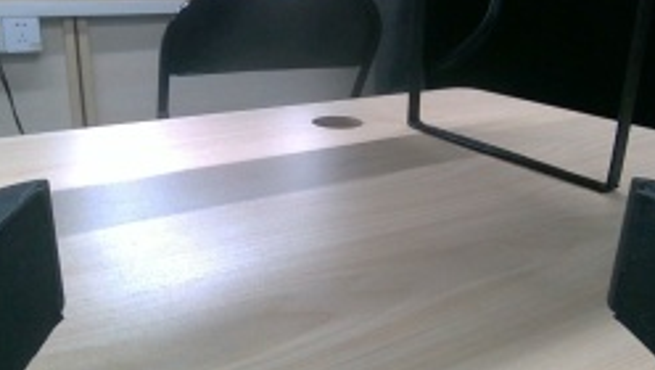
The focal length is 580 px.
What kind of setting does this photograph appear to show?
An indoor office or workroom
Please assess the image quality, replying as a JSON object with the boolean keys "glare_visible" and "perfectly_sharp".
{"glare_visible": true, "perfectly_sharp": false}
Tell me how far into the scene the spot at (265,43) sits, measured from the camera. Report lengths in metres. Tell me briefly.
Approximately 1.10 meters.
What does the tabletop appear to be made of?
Light wood or wood-effect laminate
